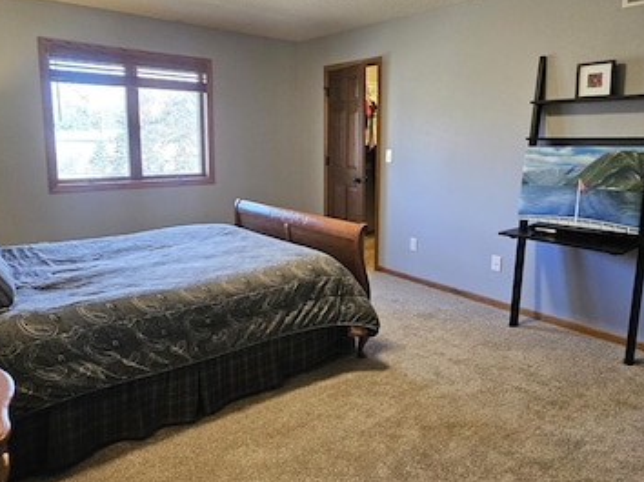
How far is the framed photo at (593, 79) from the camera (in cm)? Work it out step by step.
Edges: (576, 77), (614, 77)
True span ≈ 24.1 cm
Span in pixels = 614 − 576 = 38 px
Focal length ≈ 490 px
Distance from the camera = focal length × true span / span in pixels = 490 × 24.1 / 38 = 310.8 cm
